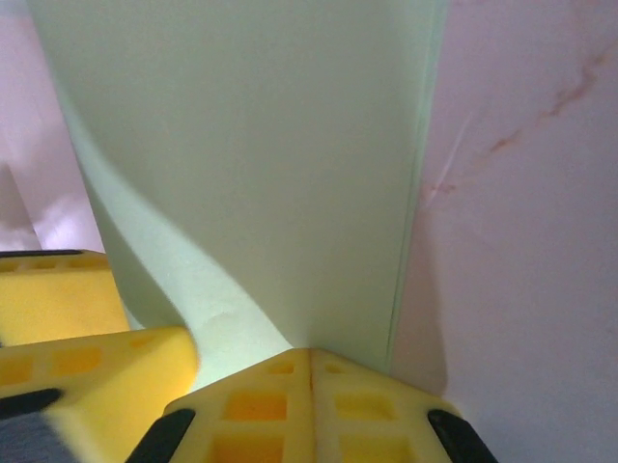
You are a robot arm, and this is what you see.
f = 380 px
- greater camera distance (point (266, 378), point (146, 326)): point (146, 326)
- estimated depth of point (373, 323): 7.2 centimeters
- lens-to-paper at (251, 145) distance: 7.3 centimeters
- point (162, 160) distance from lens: 8.6 centimeters
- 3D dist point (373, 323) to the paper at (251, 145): 4.1 centimeters
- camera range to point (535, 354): 5.1 centimeters
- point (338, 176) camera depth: 6.4 centimeters
